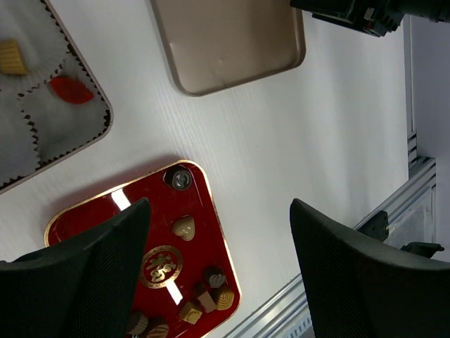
The tan heart @ (183, 227) lies ahead of the gripper tips, along the gripper axis, by 0.074 m.
Only counting the approach direction, the tan chocolate @ (10, 56) is forward of the fingertip plane by 0.111 m.
Measured from the fingertips, the tray @ (105, 211) is 0.180 m away.
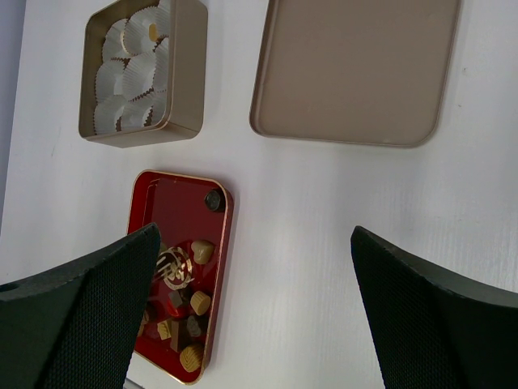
The tray @ (173, 202) lies ahead of the gripper tips, along the gripper axis, by 0.177 m.
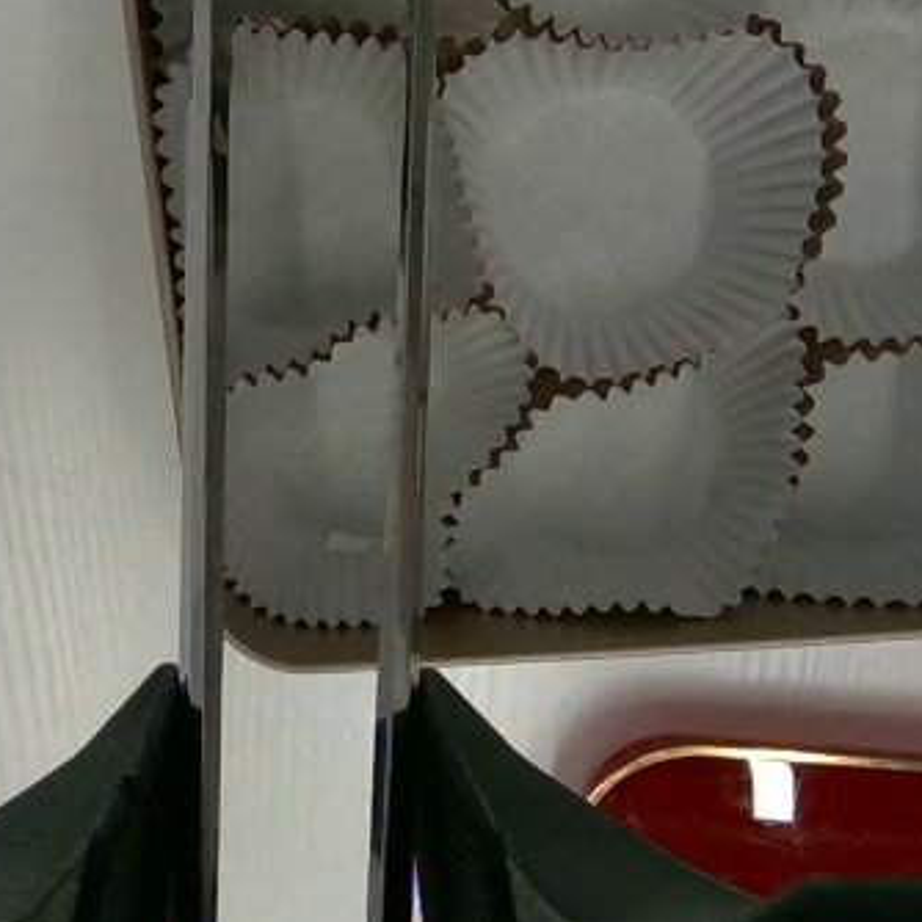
The tin @ (677, 630) lies ahead of the gripper tips, along the gripper axis, by 0.052 m.
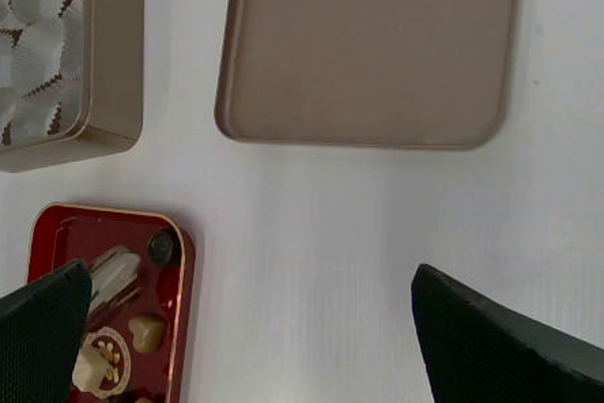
The square golden-brown tin @ (113, 34) lies ahead of the gripper tips, along the gripper axis, by 0.280 m.
